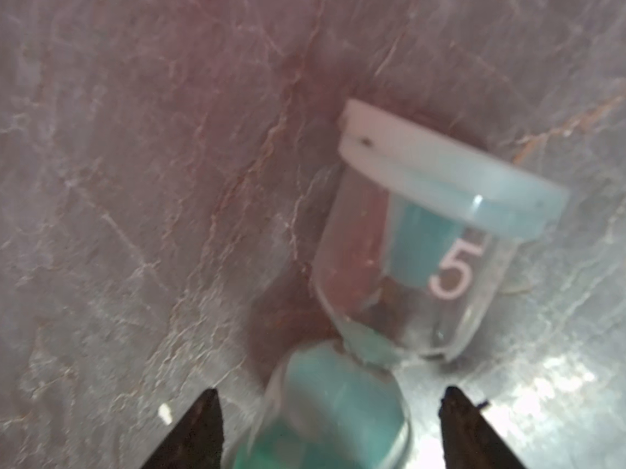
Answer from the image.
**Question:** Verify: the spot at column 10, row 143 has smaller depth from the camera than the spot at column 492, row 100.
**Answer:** nope

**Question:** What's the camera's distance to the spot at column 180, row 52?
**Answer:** 0.106 m

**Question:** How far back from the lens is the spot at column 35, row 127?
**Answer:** 0.128 m

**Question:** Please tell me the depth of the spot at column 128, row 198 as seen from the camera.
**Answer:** 0.123 m

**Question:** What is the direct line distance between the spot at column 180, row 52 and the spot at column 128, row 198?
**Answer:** 0.048 m

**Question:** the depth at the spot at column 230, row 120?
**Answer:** 0.106 m

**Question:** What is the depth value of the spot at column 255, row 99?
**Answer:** 0.103 m

